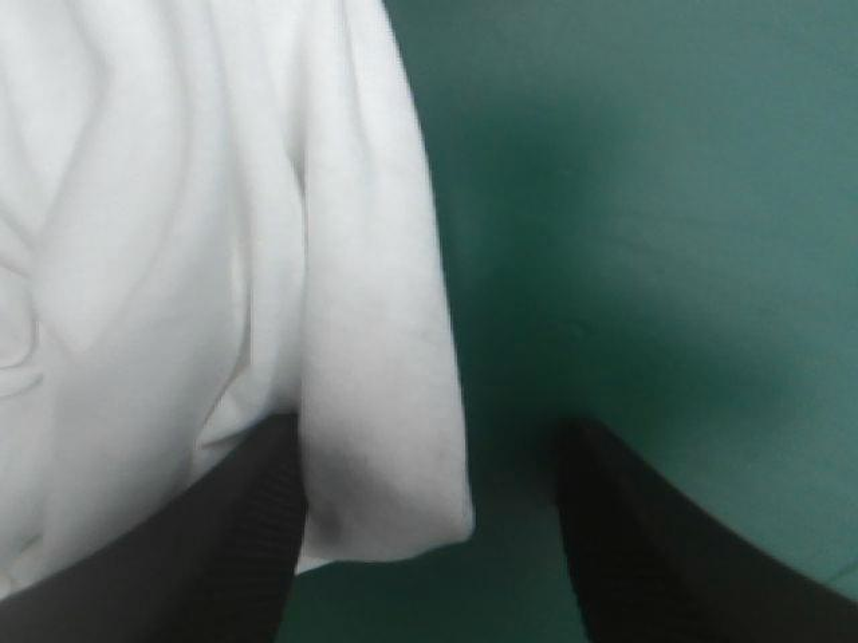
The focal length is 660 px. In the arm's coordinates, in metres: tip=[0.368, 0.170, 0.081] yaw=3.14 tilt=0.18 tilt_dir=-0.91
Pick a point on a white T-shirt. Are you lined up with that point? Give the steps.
White T-shirt: pixel (219, 237)
Spot straight below the gripper: (435, 464)
Gap right in the picture: about -0.034 m
Gap up in the picture: about 0.042 m
Picture right, in the arm's axes = (cos(yaw), sin(yaw)) = (cos(3.14), sin(3.14)) = (-1.000, 0.002)
Picture up, in the arm's axes = (-sin(yaw), cos(yaw)) = (-0.002, -1.000)
Move = gap right * picture right + gap up * picture up = -0.034 * (-1.000, 0.002) + 0.042 * (-0.002, -1.000) = (0.034, -0.042) m
Goal = tip + move = (0.368, 0.170) + (0.034, -0.042) = (0.402, 0.128) m
Distance to move = sqrt(0.034^2 + (-0.042)^2) = 0.054 m
Lined up (within 0.02 m)? 0.054 >= 0.02, so no
